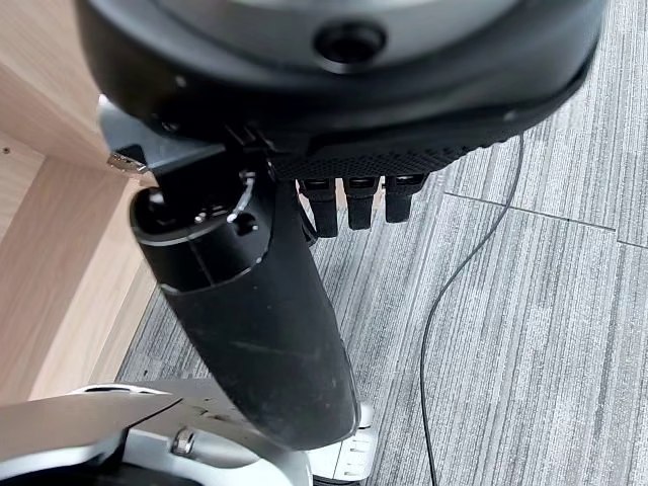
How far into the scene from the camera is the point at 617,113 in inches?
23.69

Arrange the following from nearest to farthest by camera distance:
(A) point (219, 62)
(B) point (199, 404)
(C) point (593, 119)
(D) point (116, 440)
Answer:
(A) point (219, 62) < (D) point (116, 440) < (B) point (199, 404) < (C) point (593, 119)

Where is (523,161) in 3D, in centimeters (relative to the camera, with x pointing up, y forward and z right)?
(17.7, 58.9, 38.6)

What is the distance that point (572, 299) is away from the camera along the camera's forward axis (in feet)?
1.70

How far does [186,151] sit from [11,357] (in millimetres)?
691

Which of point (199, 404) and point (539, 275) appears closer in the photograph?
point (199, 404)

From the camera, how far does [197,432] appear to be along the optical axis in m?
0.11

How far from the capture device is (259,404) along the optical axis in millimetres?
94

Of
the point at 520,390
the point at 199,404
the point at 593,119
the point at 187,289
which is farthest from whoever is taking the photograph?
the point at 593,119

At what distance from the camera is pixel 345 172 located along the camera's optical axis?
7.2 cm

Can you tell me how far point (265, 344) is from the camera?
8.3 centimetres

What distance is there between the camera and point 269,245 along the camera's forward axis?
74 mm

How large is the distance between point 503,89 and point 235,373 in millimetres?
90

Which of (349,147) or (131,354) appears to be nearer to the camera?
(349,147)

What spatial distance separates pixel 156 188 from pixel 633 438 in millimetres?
707

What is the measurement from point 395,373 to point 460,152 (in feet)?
1.67

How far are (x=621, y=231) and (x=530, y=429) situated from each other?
0.38 m

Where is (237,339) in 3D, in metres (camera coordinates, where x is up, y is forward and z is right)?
(-0.023, 0.081, -0.023)

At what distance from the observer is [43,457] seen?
80mm

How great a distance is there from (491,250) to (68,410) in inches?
23.38

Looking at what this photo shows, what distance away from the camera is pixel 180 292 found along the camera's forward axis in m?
0.07

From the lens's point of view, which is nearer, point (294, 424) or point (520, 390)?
point (294, 424)

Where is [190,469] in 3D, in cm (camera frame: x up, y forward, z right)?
(-7.0, 9.9, -4.3)
